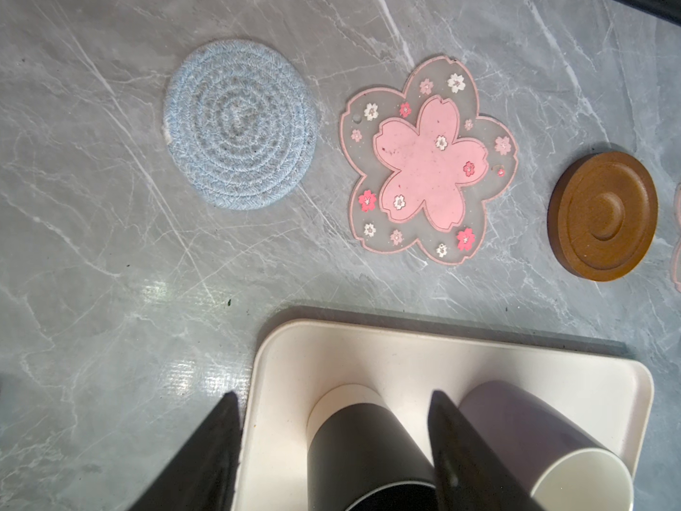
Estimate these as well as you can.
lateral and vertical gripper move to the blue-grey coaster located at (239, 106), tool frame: 64 mm to the left / 58 mm up
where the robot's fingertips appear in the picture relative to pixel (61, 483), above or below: above
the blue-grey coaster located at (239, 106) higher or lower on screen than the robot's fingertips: higher
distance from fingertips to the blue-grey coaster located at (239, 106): 196 mm
